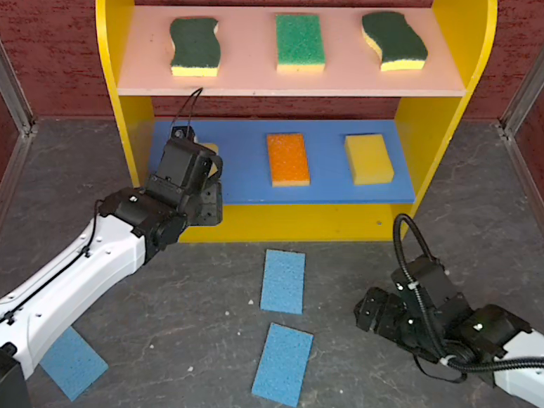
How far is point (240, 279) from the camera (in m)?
0.977
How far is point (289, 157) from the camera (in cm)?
95.6
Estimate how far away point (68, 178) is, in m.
1.135
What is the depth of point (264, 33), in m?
0.781
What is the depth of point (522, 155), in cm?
123.4
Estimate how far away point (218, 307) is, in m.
0.943
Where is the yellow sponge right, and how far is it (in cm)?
(371, 162), 94.1 cm
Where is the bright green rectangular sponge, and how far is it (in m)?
(300, 48), 0.732 m
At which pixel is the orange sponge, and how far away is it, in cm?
(288, 155), 95.9 cm
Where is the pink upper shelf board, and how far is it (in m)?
(247, 36), 0.777 m
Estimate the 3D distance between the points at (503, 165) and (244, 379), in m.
0.753
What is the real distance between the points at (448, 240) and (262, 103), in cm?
52.2
